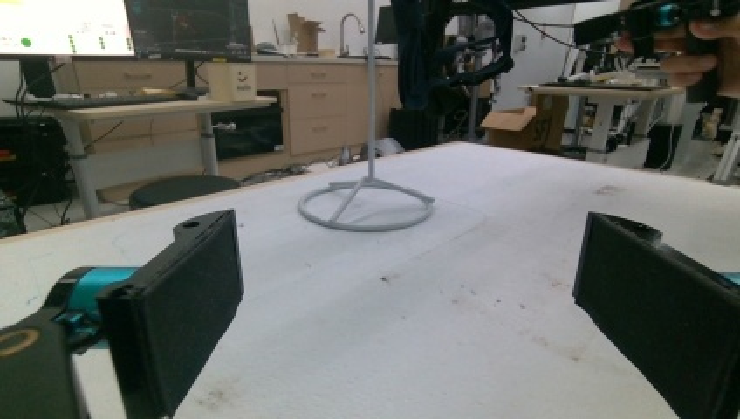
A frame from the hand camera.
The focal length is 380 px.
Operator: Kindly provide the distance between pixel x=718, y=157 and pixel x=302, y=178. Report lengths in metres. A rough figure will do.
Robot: 4.37
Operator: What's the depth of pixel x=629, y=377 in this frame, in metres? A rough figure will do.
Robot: 0.18
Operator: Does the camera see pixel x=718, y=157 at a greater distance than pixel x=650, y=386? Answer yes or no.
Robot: Yes.
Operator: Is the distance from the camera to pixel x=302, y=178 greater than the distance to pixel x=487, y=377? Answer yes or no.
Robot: Yes.
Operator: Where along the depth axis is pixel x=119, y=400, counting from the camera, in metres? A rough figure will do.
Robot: 0.16
